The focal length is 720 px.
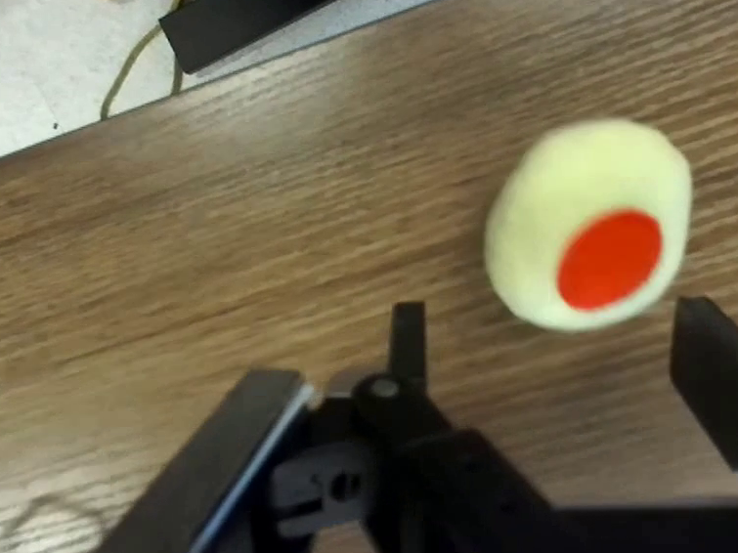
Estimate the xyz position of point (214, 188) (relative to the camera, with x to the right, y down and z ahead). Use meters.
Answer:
(-0.045, -0.026, 0.215)

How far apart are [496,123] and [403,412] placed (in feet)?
0.372

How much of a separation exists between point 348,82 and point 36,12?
0.904 meters

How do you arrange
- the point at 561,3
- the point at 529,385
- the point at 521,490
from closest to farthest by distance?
the point at 521,490 → the point at 561,3 → the point at 529,385

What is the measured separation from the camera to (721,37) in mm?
188

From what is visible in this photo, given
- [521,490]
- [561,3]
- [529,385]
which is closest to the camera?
[521,490]

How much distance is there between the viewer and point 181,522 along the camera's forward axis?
90 millimetres

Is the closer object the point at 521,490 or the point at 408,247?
the point at 521,490

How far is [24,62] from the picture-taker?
3.186 feet

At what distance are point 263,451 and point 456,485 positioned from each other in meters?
0.030

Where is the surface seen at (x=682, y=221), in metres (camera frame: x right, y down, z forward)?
(0.084, -0.015, 0.185)

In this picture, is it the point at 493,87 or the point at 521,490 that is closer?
the point at 521,490

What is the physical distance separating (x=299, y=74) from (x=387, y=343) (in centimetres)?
8.2

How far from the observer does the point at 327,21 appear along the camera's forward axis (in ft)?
3.016

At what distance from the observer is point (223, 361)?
0.226 metres

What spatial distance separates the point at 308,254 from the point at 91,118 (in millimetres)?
854

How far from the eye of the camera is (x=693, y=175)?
19.7 cm

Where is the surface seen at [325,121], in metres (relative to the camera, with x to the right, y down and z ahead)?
(-0.012, -0.044, 0.207)

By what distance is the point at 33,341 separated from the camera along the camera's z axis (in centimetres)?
23.3

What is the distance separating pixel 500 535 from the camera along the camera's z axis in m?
0.080

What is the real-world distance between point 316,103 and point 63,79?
87.5cm

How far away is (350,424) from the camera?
12.0cm

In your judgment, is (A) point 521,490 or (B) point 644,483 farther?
(B) point 644,483
